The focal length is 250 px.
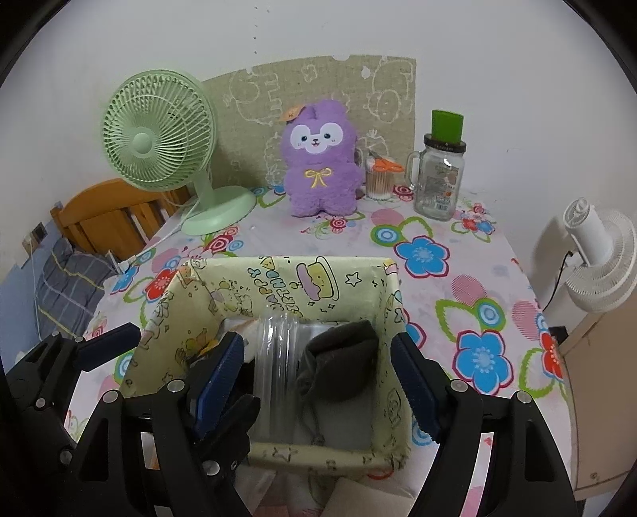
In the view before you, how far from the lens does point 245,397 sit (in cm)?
10.0

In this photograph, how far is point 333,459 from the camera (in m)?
0.094

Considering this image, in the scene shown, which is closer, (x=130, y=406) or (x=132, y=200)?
(x=130, y=406)

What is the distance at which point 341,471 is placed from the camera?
90mm

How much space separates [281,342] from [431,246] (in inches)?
10.64

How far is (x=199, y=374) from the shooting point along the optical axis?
0.078 meters

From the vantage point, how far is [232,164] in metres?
0.513

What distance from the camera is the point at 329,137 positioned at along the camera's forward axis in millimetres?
366

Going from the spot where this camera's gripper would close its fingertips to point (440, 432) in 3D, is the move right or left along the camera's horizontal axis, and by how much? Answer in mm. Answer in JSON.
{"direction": "right", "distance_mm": 38}

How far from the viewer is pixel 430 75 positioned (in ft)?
1.023

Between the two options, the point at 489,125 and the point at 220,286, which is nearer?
the point at 220,286

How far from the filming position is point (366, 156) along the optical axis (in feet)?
1.473

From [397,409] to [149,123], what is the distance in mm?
414

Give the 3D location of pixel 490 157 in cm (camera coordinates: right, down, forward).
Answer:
(37.9, -25.2, 39.3)

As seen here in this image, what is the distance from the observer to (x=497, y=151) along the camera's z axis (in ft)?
1.240

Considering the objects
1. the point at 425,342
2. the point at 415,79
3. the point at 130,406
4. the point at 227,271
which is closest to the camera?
the point at 130,406

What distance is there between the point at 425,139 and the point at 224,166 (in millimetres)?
440

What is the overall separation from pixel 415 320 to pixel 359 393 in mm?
109

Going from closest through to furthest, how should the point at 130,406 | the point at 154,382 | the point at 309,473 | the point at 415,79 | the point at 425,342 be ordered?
1. the point at 130,406
2. the point at 309,473
3. the point at 154,382
4. the point at 425,342
5. the point at 415,79

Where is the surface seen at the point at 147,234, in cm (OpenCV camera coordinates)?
(-56.0, -12.6, 66.2)

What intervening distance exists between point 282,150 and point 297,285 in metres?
0.306

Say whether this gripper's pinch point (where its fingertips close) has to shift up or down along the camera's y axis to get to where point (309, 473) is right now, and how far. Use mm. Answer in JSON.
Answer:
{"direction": "down", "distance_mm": 64}

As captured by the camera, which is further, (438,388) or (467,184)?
(467,184)

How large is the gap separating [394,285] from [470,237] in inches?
10.76

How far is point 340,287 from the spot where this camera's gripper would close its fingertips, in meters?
0.085

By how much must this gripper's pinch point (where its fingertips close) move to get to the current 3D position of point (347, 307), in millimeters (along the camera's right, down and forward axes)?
(27, -4, 95)

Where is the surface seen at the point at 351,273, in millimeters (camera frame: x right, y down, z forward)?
(28, 1, 199)
